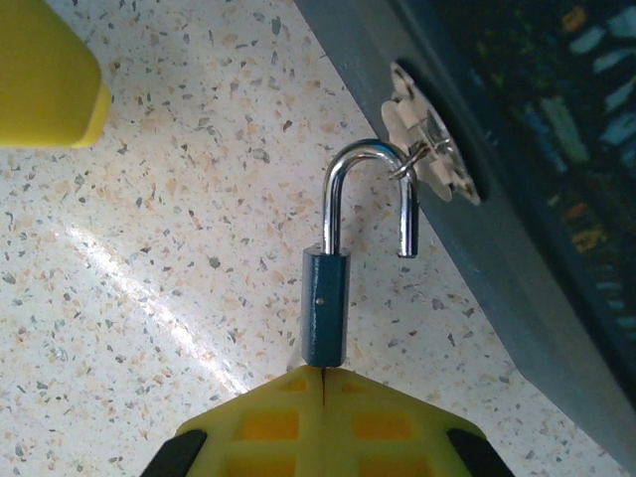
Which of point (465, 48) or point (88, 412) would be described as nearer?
point (465, 48)

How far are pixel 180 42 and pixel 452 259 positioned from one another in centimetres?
10.6

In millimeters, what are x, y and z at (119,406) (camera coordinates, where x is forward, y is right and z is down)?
(130, -67, 55)

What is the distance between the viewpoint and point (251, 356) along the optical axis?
4.93 inches

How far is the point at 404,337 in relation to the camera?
0.399 feet

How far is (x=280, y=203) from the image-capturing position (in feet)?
0.395

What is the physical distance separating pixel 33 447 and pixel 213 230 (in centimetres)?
10.0

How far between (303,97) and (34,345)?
4.77 inches

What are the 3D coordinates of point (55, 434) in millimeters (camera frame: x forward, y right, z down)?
(132, -91, 66)

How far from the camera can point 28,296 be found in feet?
0.421

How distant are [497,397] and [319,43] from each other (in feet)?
0.399

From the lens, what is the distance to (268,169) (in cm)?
12.0

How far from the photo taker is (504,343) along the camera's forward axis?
0.116 meters

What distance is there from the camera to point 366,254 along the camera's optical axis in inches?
4.73

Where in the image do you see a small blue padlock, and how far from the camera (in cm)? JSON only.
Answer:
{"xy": [324, 308], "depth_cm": 8.5}

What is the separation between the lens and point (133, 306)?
126 millimetres
